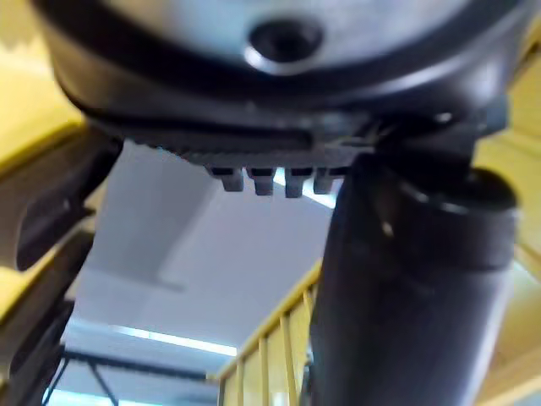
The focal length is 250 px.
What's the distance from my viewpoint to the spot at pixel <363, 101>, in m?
Estimated at 0.044 m.
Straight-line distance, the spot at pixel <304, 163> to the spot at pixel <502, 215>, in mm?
It comes to 43 mm.
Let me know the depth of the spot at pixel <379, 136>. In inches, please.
2.0 in, roughly.
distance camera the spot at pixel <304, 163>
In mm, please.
The spot at pixel <304, 163> sits about 68 mm away.
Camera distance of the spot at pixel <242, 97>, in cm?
4.4 cm or so.
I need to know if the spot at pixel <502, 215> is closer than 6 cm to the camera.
yes
